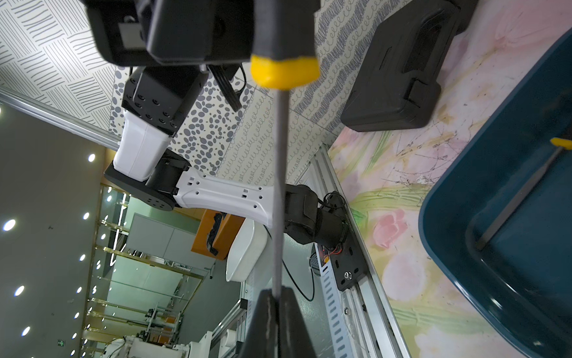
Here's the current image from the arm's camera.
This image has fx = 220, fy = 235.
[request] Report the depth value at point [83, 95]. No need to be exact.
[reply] Depth: 567 millimeters.
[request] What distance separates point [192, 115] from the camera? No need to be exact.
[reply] 612 millimeters, roughly.
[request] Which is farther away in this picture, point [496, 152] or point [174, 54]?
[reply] It's point [496, 152].
